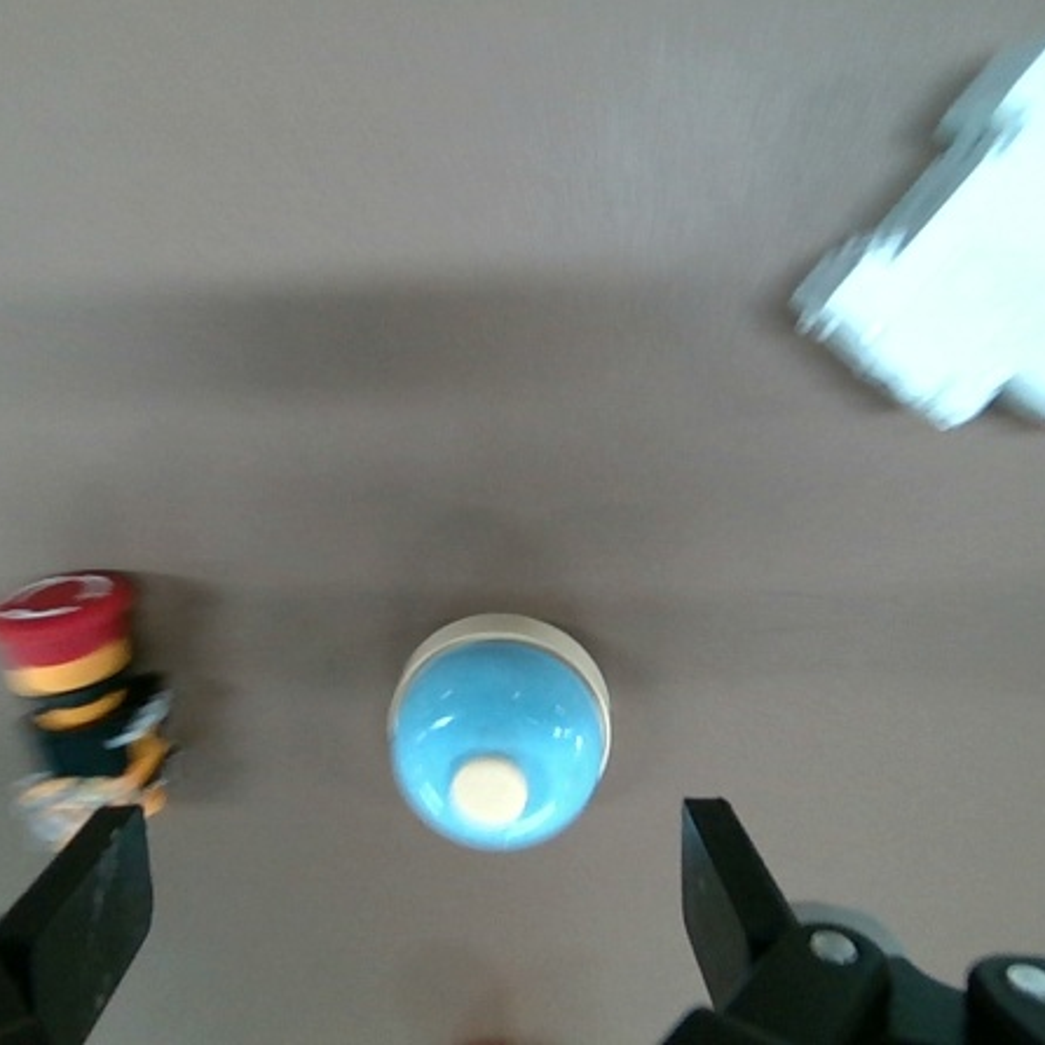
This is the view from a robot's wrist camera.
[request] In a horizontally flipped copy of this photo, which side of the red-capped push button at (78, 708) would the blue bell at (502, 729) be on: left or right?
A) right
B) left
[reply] B)
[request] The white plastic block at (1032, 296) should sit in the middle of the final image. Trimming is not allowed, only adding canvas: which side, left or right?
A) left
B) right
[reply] B)
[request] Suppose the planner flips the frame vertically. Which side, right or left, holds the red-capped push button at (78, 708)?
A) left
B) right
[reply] A)
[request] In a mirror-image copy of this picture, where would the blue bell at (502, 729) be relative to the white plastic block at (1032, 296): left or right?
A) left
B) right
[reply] B)
